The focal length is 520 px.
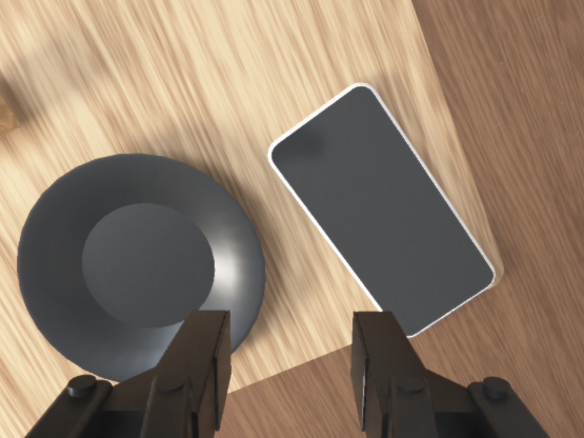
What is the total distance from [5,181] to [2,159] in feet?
0.045

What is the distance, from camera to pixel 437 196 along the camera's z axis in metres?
0.322

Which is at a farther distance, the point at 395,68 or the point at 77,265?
the point at 77,265

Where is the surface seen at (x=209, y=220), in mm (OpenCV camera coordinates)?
(-51, 1, 323)

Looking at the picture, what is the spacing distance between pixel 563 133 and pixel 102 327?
31.8cm

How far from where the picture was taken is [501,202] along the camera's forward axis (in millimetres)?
333

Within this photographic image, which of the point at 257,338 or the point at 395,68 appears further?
the point at 257,338

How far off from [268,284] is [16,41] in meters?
0.210

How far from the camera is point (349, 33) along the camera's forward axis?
0.305 metres

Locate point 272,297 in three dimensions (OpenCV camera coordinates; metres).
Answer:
(-0.013, 0.052, 0.346)

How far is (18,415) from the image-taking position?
36.5 cm

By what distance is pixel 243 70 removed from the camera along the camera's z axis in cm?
30.9

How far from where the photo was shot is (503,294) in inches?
13.72

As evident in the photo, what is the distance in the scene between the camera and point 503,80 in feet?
1.029

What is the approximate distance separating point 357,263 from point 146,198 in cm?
13.8

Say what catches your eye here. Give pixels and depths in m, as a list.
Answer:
- plate (136, 261): 0.334 m
- phone (381, 208): 0.323 m

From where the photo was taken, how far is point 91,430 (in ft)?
0.274

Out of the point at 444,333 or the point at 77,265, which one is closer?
the point at 77,265
